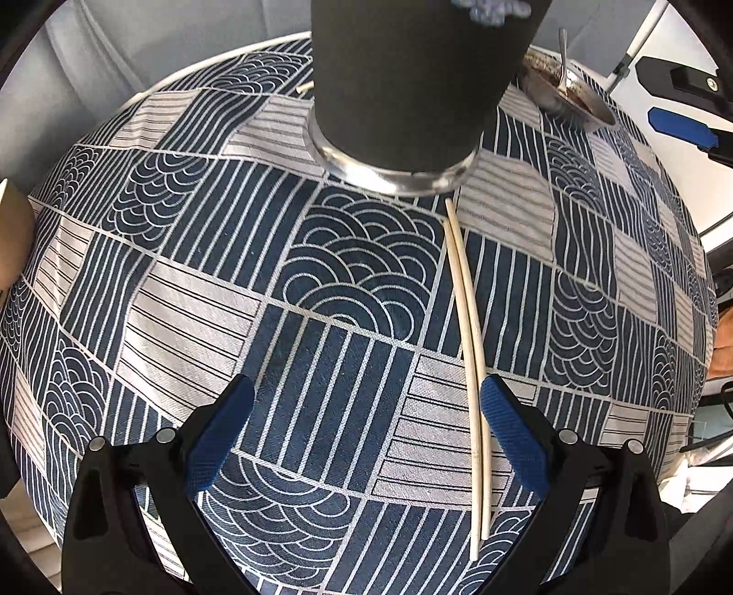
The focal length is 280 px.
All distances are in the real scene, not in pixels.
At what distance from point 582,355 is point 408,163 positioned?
0.511 feet

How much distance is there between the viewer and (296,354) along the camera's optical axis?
122mm

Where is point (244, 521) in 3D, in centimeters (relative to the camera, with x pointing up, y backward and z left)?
(-10.9, -9.6, 5.9)

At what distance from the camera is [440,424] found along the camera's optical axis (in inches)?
4.70

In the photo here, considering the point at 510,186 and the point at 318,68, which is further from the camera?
the point at 510,186

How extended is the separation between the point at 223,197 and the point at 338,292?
8.8 cm

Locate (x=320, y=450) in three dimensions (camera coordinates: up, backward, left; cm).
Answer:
(-6.8, -11.1, 2.0)

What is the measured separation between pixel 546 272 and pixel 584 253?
5.0 centimetres

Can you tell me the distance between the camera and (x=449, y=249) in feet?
0.463

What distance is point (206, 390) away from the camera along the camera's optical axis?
0.370 ft

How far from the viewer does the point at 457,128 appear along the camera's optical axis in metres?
0.113

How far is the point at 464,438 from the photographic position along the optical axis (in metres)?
0.118

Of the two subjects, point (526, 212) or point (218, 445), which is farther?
point (526, 212)

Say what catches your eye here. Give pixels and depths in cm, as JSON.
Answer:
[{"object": "patterned tablecloth", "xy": [348, 284], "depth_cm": 13.3}, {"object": "black holder", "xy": [412, 83], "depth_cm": 8.6}]

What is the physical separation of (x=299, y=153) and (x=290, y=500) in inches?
7.45

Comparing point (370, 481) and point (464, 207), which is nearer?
point (370, 481)

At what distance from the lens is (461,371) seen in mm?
127

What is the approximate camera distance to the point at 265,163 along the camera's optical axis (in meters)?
0.148
